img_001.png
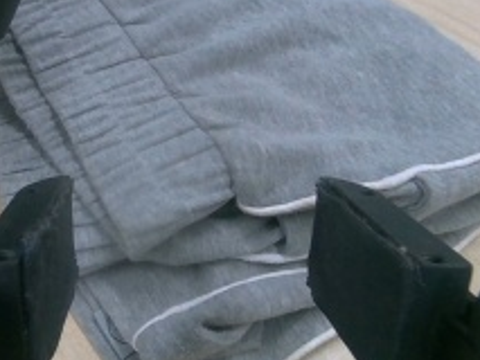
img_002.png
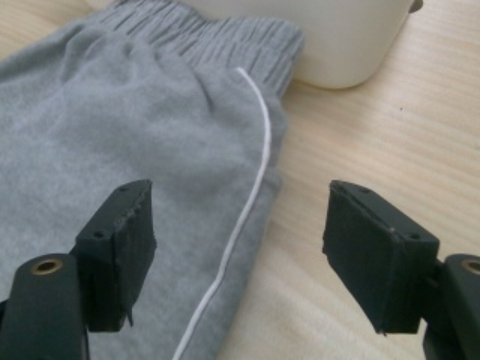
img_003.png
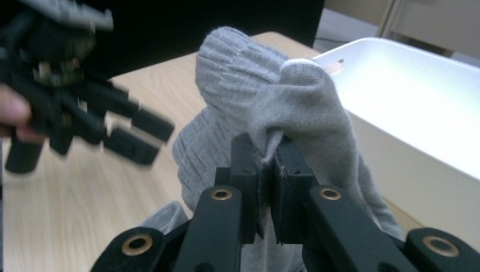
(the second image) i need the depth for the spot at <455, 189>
7.4 inches

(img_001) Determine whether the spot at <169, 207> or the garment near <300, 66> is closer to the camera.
the spot at <169, 207>

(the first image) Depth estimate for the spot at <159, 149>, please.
6.6 inches

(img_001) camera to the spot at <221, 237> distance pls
6.6 inches

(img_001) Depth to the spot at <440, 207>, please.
6.8 inches

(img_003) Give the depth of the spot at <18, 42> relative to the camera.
7.1 inches

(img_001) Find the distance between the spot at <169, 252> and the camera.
6.5 inches

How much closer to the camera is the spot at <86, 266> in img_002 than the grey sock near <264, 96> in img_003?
1.7 inches

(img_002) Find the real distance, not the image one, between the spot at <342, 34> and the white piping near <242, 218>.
4.9 inches

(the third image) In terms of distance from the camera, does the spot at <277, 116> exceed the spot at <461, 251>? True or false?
true

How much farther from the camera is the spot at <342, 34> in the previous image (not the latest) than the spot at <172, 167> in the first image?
1.2 inches

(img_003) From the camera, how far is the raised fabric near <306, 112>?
3.9 inches

